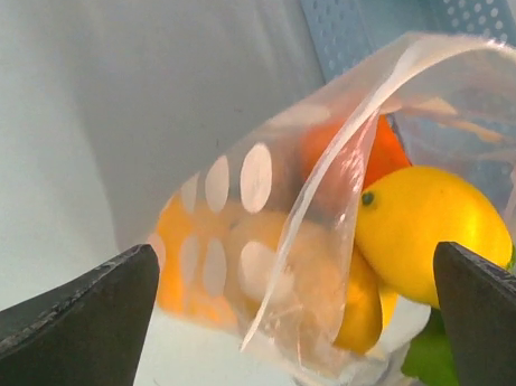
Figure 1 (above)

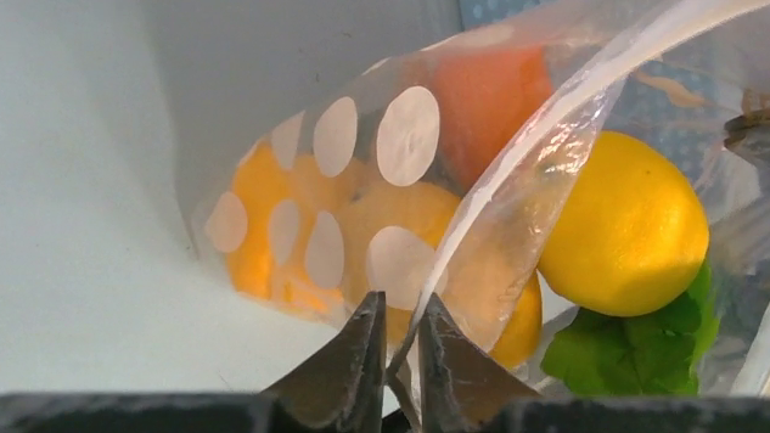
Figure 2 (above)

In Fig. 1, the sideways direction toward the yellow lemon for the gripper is right.
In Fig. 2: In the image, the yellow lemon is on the right.
